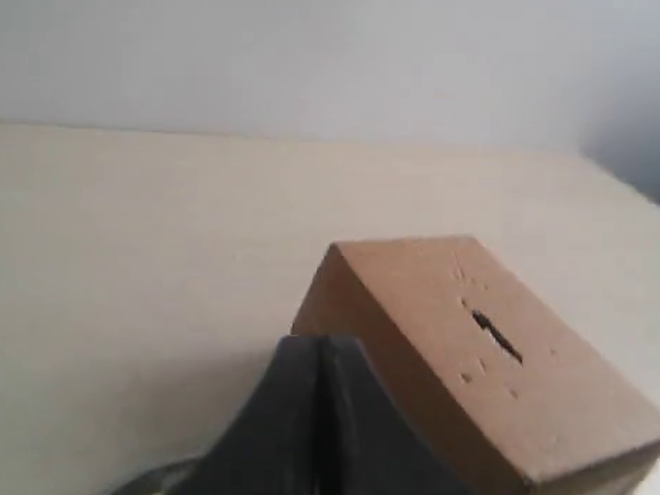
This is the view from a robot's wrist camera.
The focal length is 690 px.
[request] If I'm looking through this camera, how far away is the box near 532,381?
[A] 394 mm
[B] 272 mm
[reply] [A]
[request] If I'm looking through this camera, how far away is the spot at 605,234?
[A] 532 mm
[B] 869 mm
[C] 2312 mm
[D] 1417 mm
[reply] [B]
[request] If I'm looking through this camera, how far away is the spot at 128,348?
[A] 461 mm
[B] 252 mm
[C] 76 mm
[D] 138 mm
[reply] [A]
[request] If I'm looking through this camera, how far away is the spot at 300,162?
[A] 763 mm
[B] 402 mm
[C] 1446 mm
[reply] [A]
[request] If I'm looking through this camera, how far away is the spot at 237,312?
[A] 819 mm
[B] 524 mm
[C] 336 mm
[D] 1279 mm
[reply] [B]
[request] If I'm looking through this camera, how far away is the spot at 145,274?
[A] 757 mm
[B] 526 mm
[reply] [B]
